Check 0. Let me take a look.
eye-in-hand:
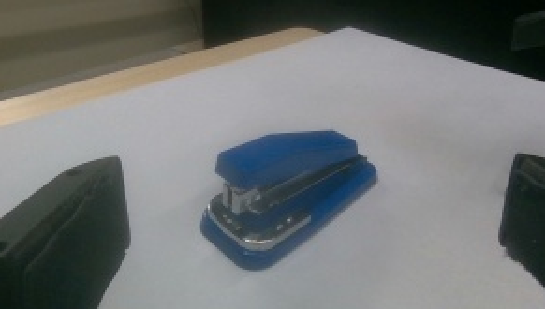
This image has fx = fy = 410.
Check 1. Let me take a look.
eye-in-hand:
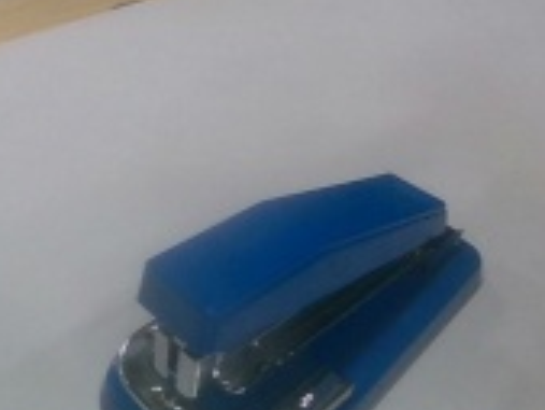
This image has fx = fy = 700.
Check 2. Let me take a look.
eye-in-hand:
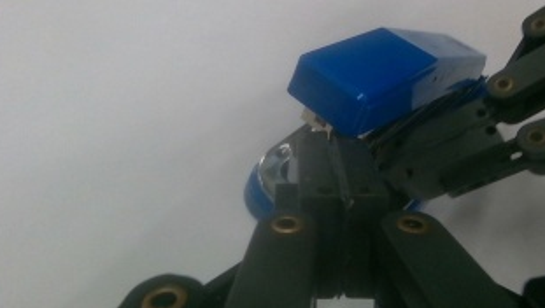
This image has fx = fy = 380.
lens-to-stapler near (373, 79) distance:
9 cm.
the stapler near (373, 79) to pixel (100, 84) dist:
15 cm.
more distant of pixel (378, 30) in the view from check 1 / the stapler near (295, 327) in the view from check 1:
Pixel (378, 30) in the view from check 1.
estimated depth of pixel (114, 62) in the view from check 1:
35 cm.
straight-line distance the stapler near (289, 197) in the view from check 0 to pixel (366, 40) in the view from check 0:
43 cm.
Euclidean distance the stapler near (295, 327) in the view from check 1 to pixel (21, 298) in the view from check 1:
9 cm.
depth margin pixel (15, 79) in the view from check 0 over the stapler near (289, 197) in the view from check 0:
111 cm.
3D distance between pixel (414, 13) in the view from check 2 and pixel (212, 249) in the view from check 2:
20 cm.
